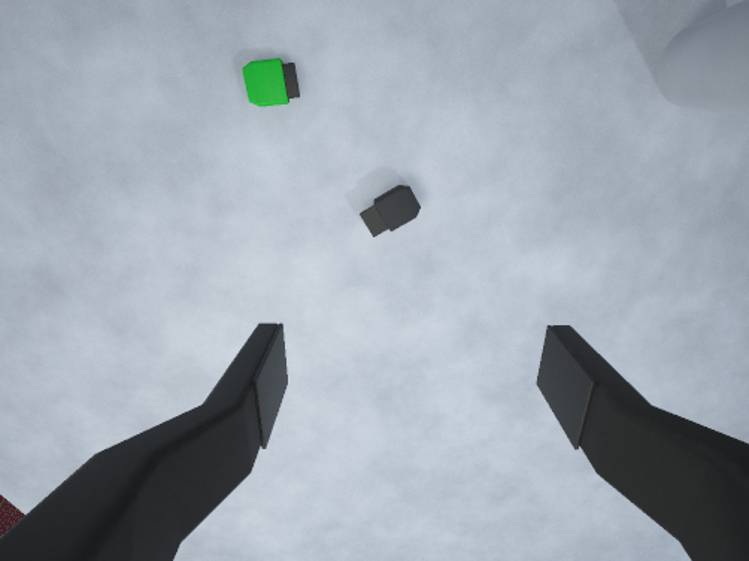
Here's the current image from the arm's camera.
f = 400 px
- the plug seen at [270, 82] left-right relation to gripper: Left.
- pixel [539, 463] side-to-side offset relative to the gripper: Right by 14 cm.
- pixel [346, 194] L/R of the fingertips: Left.
